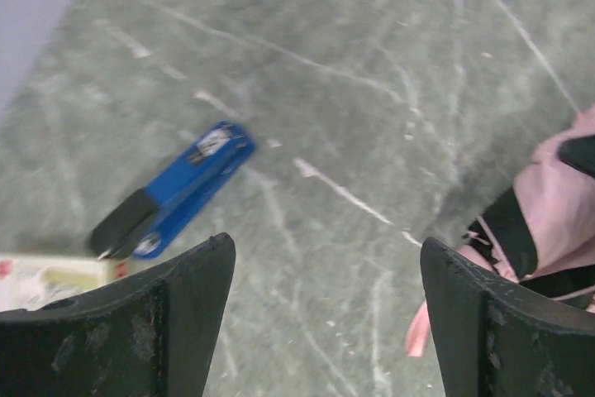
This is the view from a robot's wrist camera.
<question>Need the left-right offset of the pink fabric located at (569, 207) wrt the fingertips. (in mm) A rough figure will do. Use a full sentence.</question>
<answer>Seen from the wrist camera, the pink fabric located at (569, 207) is offset from the fingertips by 148 millimeters to the right.</answer>
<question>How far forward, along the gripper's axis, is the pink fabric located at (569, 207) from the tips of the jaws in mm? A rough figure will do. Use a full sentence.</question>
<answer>To be level with the pink fabric located at (569, 207), the gripper must still advance 57 millimeters.</answer>
